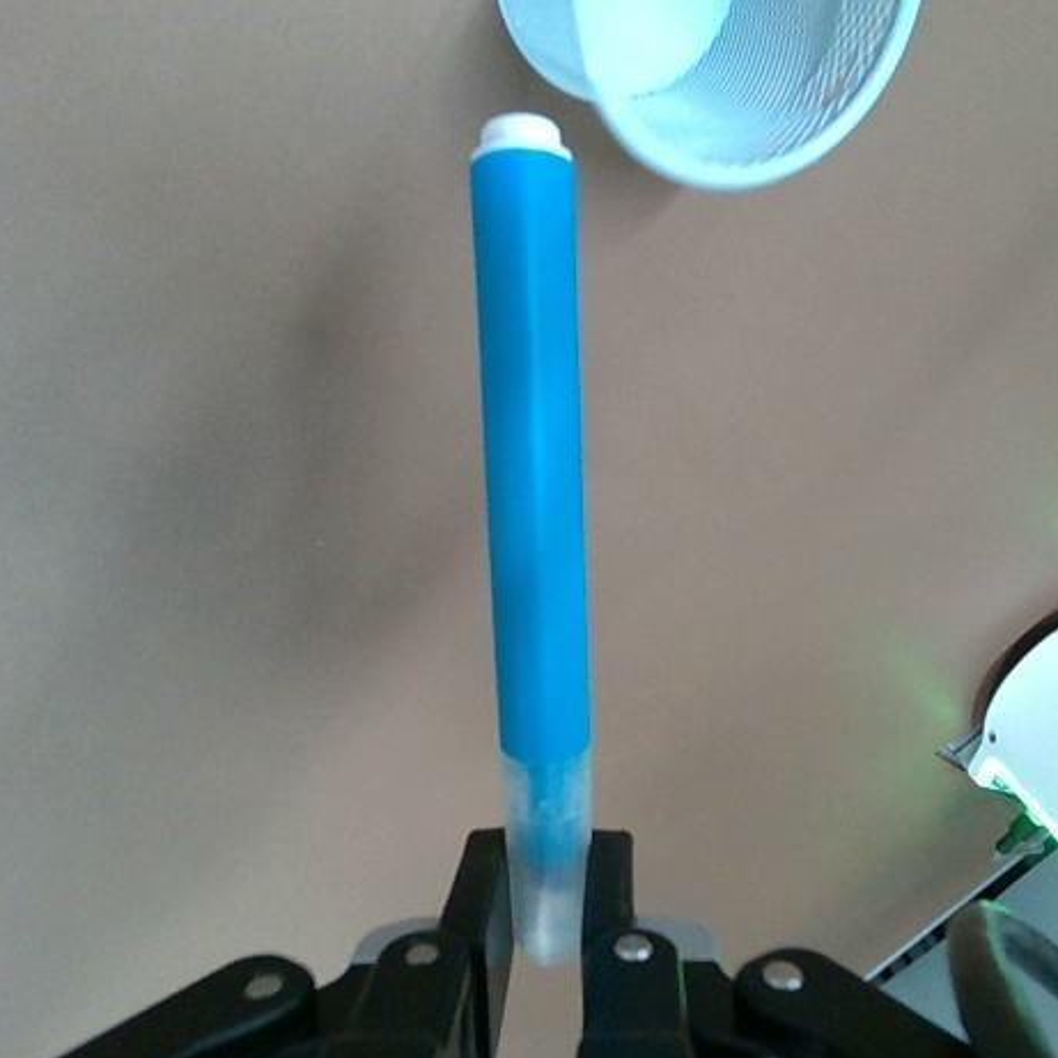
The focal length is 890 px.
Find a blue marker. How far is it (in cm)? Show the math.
Position in the image: (529, 439)
Edges: (521, 113), (547, 962)
Size in the image = √((547 − 521)² + (962 − 113)²) = 849 px
True size ≈ 13.2 cm
Distance = focal length × true size ÷ size in the image = 890 × 13.2 ÷ 849 = 13.8 cm
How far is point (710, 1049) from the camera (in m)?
0.106
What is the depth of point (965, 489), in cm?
45.7
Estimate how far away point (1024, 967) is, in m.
0.209
